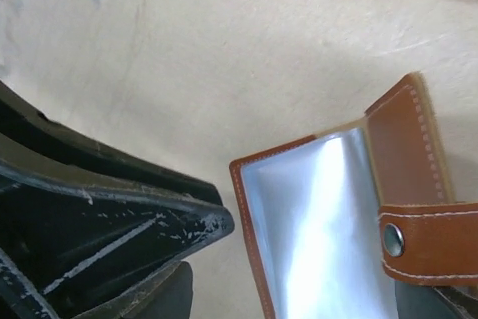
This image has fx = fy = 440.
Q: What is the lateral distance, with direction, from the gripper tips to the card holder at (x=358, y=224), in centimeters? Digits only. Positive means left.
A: -2.9
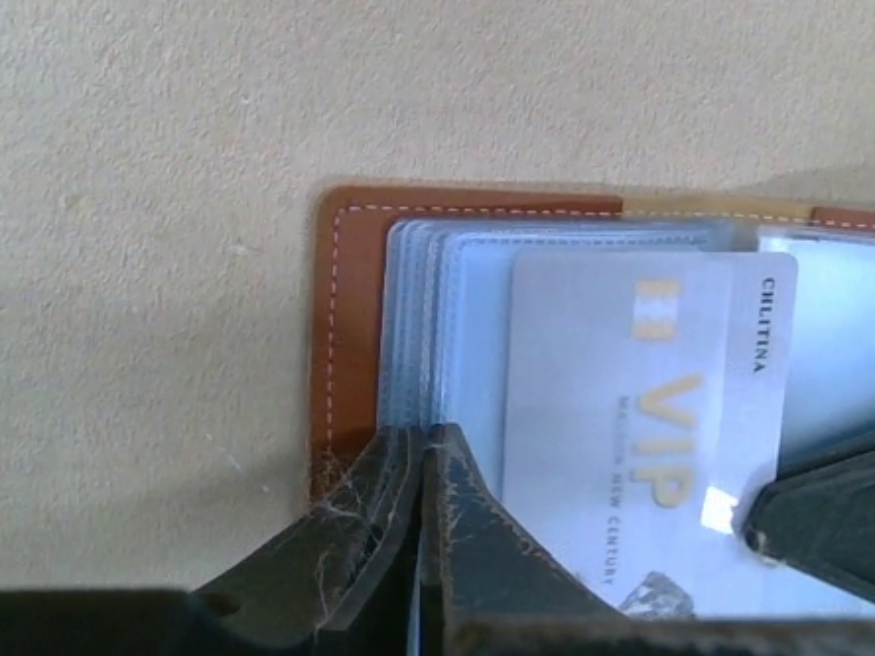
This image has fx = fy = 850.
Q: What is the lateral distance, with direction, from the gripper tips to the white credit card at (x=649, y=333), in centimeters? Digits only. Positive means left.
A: -4.1
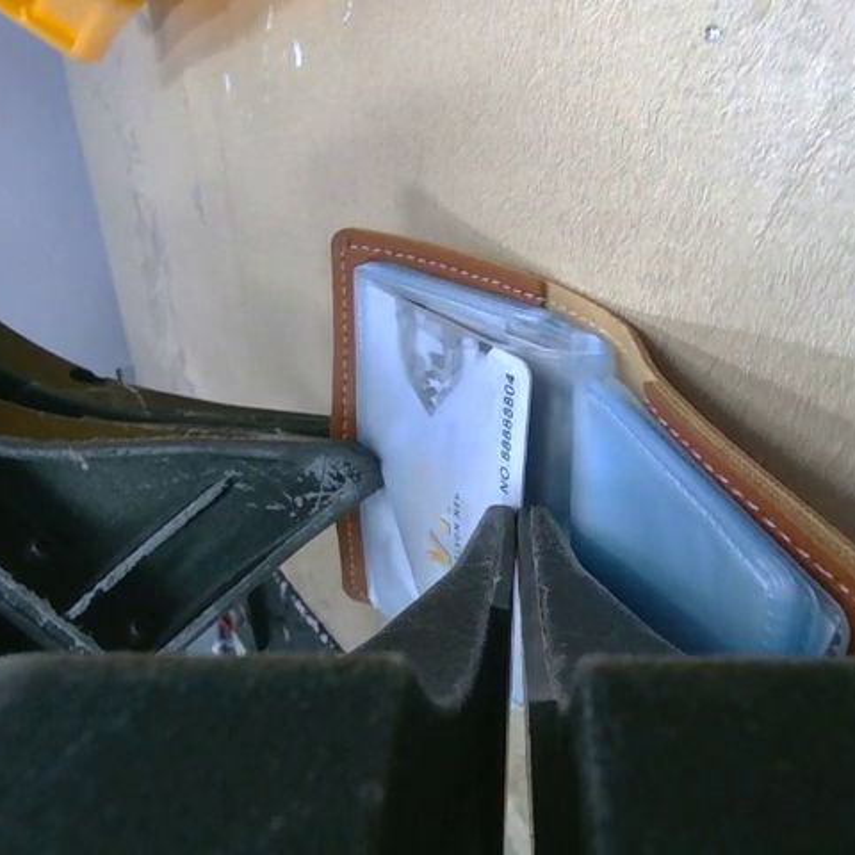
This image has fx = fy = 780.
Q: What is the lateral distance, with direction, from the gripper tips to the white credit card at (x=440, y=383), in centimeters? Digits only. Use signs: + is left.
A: 1.5
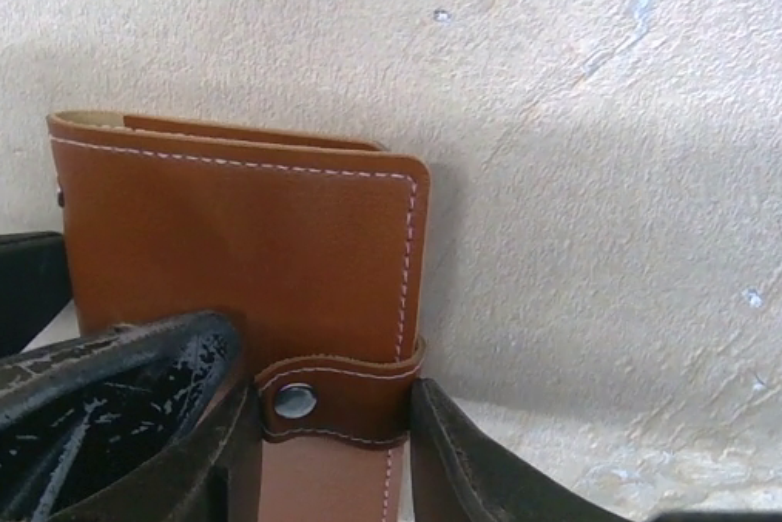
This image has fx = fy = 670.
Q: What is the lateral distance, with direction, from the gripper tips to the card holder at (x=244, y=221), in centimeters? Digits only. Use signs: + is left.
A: 1.8
